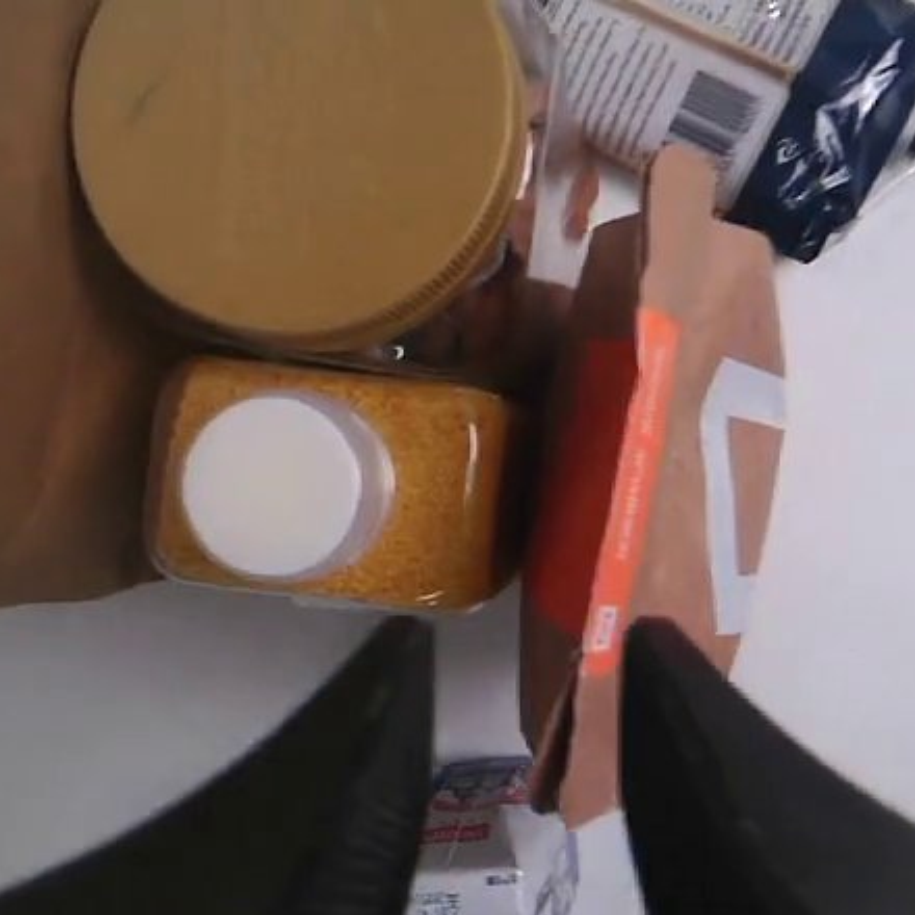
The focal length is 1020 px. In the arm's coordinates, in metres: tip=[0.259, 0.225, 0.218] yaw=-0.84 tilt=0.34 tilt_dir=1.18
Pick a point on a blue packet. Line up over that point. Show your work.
Blue packet: at (847, 107)
Where the gripper would land: (571, 626)
Error right in the image ~ 0.071 m
Error up in the image ~ 0.134 m
Image right, in the arm's axes = (cos(yaw), sin(yaw)) = (cos(-0.84), sin(-0.84)) = (0.667, -0.745)
Image up, in the arm's axes = (-sin(yaw), cos(yaw)) = (0.745, 0.667)
Move = error right * image right + error up * image up = 0.071 * (0.667, -0.745) + 0.134 * (0.745, 0.667) = (0.147, 0.036) m
New position = tip + move = (0.259, 0.225) + (0.147, 0.036) = (0.406, 0.261) m
Distance to move = sqrt(0.147**2 + 0.036**2) = 0.151 m
Lined up to begin with (within 0.02 m)? 0.151 >= 0.02, so no
